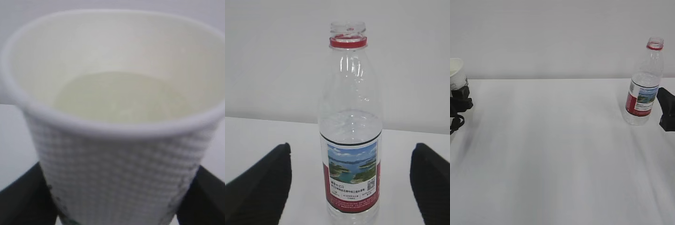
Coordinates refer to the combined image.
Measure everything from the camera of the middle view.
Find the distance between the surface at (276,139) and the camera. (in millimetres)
439 millimetres

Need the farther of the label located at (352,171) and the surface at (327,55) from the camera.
the surface at (327,55)

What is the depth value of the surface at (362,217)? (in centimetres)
25.7 centimetres

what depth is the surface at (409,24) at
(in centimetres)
36.4 centimetres

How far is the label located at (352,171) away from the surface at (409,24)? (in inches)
10.5 inches

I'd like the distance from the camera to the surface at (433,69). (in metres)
0.392 metres

